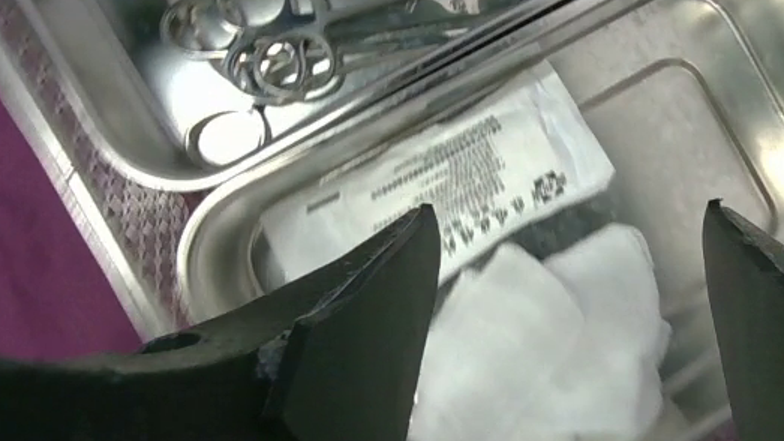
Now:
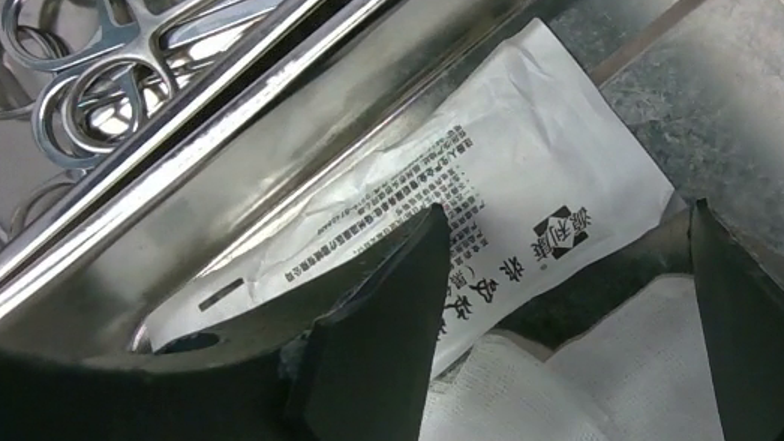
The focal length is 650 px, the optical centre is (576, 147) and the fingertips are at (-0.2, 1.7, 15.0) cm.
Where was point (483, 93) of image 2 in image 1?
[510, 100]
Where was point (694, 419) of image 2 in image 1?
[628, 302]
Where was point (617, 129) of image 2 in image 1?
[587, 133]
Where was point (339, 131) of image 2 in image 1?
[419, 116]
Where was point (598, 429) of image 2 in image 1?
[573, 304]
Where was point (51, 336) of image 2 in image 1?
[214, 221]
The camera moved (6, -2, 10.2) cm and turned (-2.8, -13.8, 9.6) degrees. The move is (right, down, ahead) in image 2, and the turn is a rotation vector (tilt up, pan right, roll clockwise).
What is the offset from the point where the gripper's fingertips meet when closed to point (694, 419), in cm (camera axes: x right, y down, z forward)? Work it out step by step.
In image 1: (628, 302)
Lens distortion: small
Corrected for the turn = (628, 302) rotated by (2.8, 13.8, -9.6) degrees = (814, 252)
Parallax in y = 252 - 419 = -167 px
Pixels from centre = 252 - 147 = 105 px
Depth = (focal length * move down - pixels from centre * move ahead) / parallax = (650 * (-2) - 105 * 10.2) / (-167) = (-1300 - 1071) / (-167) = -2371 / (-167) = 14.2 cm
Right of the camera = (x - centre x) * depth / focal length = (694 - 576) * 14.2 / 650 = 2.6 cm
Down from the camera = (y - centre y) * depth / focal length = (419 - 147) * 14.2 / 650 = 5.9 cm
Offset = (right, down, depth) - fingertips = (2.6, 5.9, 14.2) - (-0.2, 1.7, 15.0) = (2.8, 4.2, -0.8) cm
Is that point where the fingertips would close? no
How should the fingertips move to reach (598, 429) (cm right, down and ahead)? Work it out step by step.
In image 1: (573, 304)
Lens distortion: small
Corrected for the turn = (573, 304) rotated by (2.8, 13.8, -9.6) degrees = (756, 260)
Parallax in y = 260 - 429 = -169 px
Pixels from centre = 260 - 147 = 113 px
Depth = (focal length * move down - pixels from centre * move ahead) / parallax = (650 * (-2) - 113 * 10.2) / (-169) = (-1300 - 1152.6) / (-169) = -2452.6 / (-169) = 14.5 cm
Right of the camera = (x - centre x) * depth / focal length = (598 - 576) * 14.5 / 650 = 0.5 cm
Down from the camera = (y - centre y) * depth / focal length = (429 - 147) * 14.5 / 650 = 6.3 cm
Offset = (right, down, depth) - fingertips = (0.5, 6.3, 14.5) - (-0.2, 1.7, 15.0) = (0.7, 4.6, -0.5) cm
Is that point where the fingertips would close? no
